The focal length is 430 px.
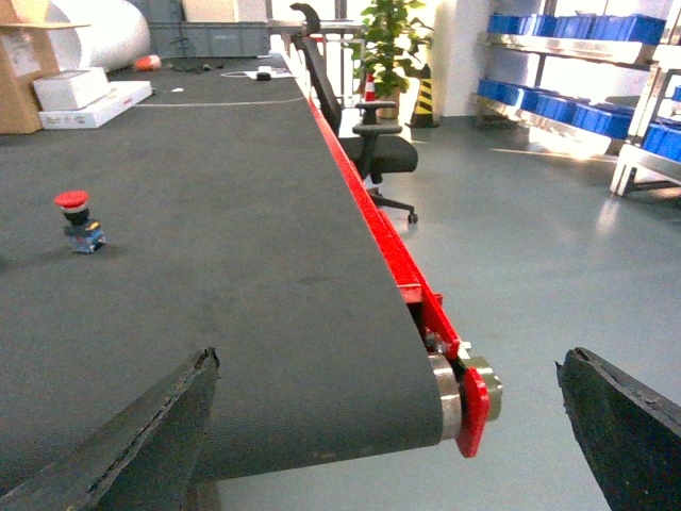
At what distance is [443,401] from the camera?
406 millimetres

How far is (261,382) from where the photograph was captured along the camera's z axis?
0.395 m

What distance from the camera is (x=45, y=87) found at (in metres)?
1.129

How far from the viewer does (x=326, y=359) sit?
0.421m

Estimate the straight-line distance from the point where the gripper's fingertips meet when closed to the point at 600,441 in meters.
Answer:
0.046

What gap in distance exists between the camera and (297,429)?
0.374 metres

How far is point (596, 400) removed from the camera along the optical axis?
3.37 inches

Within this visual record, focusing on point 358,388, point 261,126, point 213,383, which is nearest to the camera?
point 213,383

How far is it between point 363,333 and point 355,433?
0.105m

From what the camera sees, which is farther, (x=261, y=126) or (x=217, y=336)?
(x=261, y=126)

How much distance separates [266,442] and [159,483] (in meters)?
0.317

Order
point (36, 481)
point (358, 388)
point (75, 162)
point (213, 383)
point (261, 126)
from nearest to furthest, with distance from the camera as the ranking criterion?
point (36, 481)
point (213, 383)
point (358, 388)
point (75, 162)
point (261, 126)

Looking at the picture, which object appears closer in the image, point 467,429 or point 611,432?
point 611,432

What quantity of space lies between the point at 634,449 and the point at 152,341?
1.453 feet

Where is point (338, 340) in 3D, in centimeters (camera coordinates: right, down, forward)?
(-0.9, 7.8, 44.4)

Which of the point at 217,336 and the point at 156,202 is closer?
the point at 217,336

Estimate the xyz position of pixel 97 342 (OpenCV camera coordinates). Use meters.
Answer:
(-0.256, 0.079, 0.436)

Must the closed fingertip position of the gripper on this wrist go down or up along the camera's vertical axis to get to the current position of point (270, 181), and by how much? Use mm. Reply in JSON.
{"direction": "up", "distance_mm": 189}

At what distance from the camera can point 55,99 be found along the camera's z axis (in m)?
1.146

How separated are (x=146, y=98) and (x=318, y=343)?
1.519 metres

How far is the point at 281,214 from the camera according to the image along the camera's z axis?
71.6 centimetres

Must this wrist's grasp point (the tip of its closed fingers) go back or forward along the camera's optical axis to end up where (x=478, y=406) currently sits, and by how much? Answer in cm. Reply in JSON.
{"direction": "forward", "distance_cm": 29.5}

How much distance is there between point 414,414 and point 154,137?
102.8 cm

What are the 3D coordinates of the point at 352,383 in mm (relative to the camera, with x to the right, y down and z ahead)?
(4, 110, 398)

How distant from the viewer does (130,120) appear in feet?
4.181

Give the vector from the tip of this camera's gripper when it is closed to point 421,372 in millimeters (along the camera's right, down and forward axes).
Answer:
(63, 81, 313)

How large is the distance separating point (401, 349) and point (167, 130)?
103.6 cm
